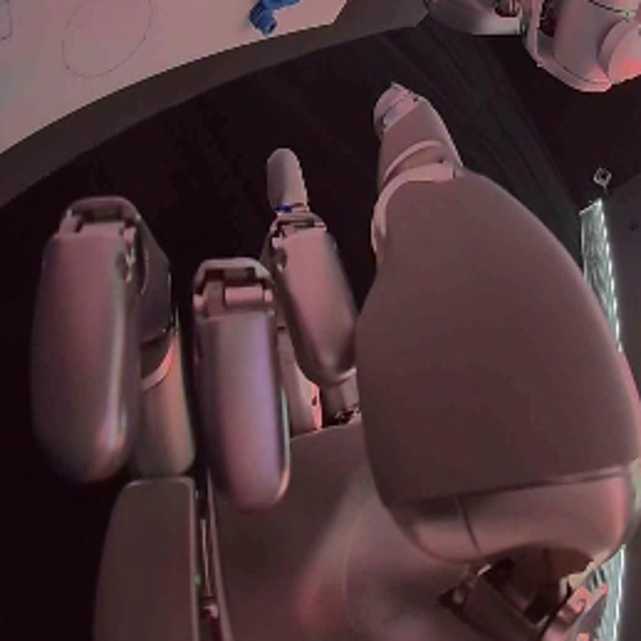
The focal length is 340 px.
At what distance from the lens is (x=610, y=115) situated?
1.490m

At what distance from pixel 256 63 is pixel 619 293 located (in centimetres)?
195.9

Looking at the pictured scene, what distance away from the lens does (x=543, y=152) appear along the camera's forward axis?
1.895 meters

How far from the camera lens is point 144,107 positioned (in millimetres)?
263

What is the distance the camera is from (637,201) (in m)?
1.456

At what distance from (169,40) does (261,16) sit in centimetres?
8.6

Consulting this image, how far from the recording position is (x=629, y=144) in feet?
4.876

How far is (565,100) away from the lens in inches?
65.18

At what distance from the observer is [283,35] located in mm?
328

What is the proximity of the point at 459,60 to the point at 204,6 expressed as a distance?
173.6 cm

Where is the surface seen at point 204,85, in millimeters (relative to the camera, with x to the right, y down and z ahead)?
(-128, -187, 301)

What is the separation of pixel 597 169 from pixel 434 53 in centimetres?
154.7

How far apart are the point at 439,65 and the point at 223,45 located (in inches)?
56.90

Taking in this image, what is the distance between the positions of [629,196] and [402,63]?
1822mm

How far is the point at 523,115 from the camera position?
5.945 feet

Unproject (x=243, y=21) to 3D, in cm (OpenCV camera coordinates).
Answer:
(-7.8, -20.8, 24.5)

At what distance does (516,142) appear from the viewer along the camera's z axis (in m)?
1.669

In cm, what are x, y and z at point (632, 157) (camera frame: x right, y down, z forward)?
(215.2, -80.1, 151.2)
